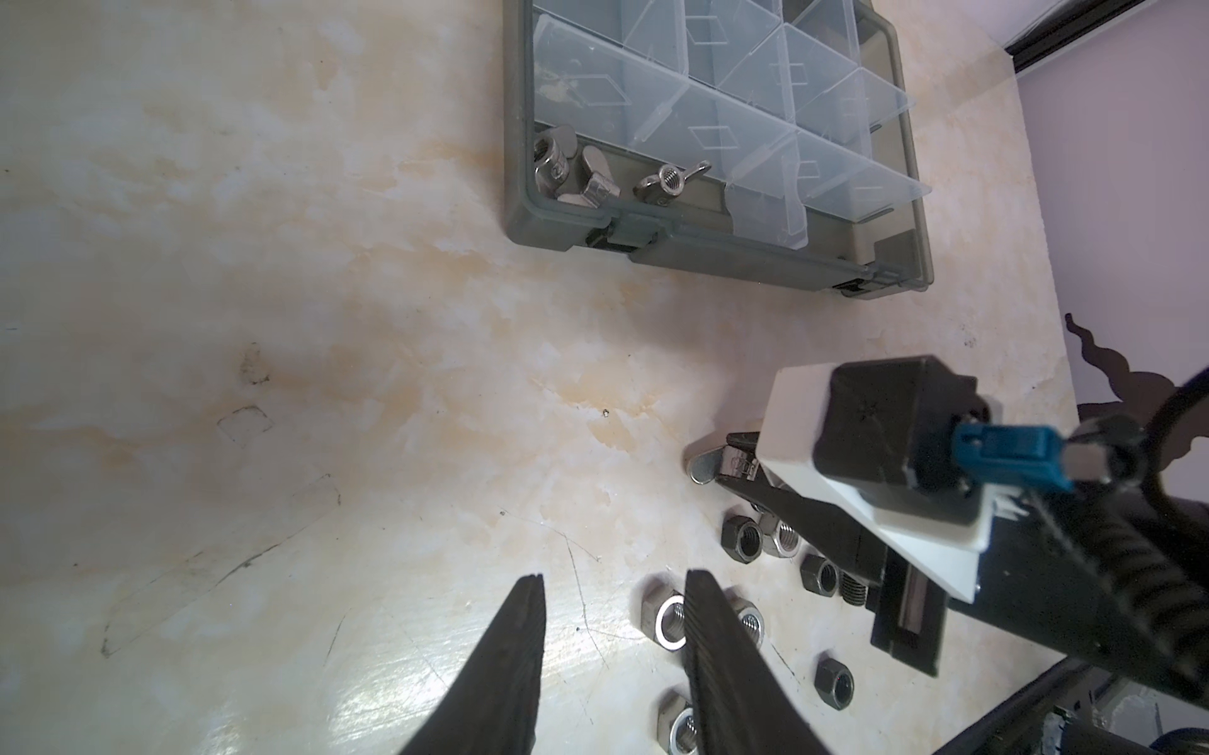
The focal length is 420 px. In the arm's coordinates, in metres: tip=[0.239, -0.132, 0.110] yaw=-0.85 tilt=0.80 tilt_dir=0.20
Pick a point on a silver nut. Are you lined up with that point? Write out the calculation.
Silver nut: pixel (661, 620)
Spot straight below the gripper: (497, 531)
Offset right in the image ~ 0.077 m
Offset up in the image ~ -0.042 m
Image right, in the arm's axes = (cos(yaw), sin(yaw)) = (cos(-0.85), sin(-0.85)) = (0.660, -0.751)
Image up, in the arm's axes = (-sin(yaw), cos(yaw)) = (0.751, 0.660)
Move = offset right * image right + offset up * image up = 0.077 * (0.660, -0.751) + (-0.042) * (0.751, 0.660) = (0.019, -0.086) m
Target = tip + move = (0.239, -0.132) + (0.019, -0.086) = (0.258, -0.218) m
Length of the move = sqrt(0.019**2 + (-0.086)**2) = 0.088 m
Lined up (within 0.02 m)? 0.088 >= 0.02, so no
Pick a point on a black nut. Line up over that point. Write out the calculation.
Black nut: pixel (740, 533)
Spot straight below the gripper: (497, 531)
Offset right in the image ~ 0.131 m
Offset up in the image ~ -0.010 m
Image right, in the arm's axes = (cos(yaw), sin(yaw)) = (cos(-0.85), sin(-0.85)) = (0.660, -0.751)
Image up, in the arm's axes = (-sin(yaw), cos(yaw)) = (0.751, 0.660)
Move = offset right * image right + offset up * image up = 0.131 * (0.660, -0.751) + (-0.010) * (0.751, 0.660) = (0.079, -0.105) m
Target = tip + move = (0.239, -0.132) + (0.079, -0.105) = (0.318, -0.237) m
Length of the move = sqrt(0.079**2 + (-0.105)**2) = 0.131 m
Already lined up (within 0.02 m)? 0.131 >= 0.02, so no
